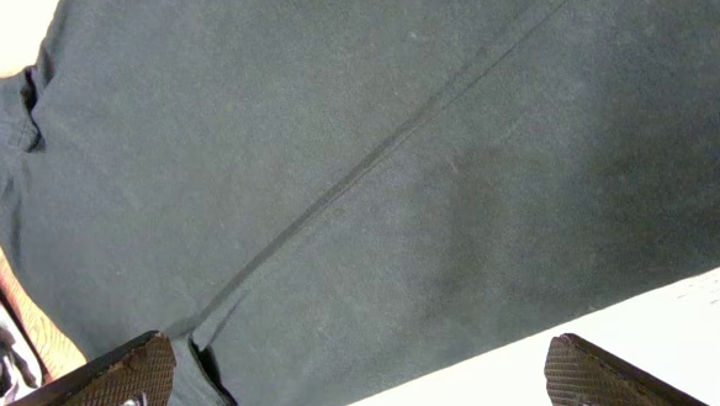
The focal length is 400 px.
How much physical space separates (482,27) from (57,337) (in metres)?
0.569

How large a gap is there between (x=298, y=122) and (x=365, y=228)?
0.236ft

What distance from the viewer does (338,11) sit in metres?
0.202

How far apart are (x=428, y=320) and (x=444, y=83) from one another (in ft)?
0.417

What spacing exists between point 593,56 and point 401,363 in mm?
189

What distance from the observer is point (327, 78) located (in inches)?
8.47

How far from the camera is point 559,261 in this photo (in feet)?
0.599

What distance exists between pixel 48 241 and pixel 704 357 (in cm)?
54.0

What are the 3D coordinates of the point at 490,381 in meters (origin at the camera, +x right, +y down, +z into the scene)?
(0.071, 0.097, 0.216)

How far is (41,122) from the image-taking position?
1.196 ft

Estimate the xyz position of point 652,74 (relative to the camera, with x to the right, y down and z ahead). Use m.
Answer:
(0.110, -0.048, 0.149)

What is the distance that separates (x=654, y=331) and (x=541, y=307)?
45mm

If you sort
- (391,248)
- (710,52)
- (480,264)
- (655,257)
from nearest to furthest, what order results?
(710,52)
(655,257)
(480,264)
(391,248)

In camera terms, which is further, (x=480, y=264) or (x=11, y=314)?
(x=11, y=314)

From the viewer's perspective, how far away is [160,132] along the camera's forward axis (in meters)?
0.290

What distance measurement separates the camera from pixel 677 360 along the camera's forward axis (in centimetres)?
17.0

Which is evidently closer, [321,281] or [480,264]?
[480,264]

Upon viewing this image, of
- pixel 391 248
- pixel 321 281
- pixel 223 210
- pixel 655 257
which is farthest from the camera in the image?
pixel 223 210

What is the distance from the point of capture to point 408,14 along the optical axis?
0.186 metres

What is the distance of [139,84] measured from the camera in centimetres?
28.8

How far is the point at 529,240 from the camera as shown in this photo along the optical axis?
187 mm

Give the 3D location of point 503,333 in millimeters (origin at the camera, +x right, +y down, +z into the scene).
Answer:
(74, 67, 205)
